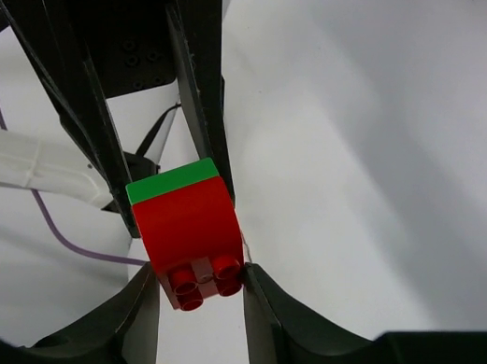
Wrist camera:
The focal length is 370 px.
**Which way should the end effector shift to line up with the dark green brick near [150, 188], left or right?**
left

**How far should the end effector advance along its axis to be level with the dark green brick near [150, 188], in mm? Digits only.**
9

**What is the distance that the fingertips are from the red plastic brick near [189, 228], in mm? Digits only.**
36

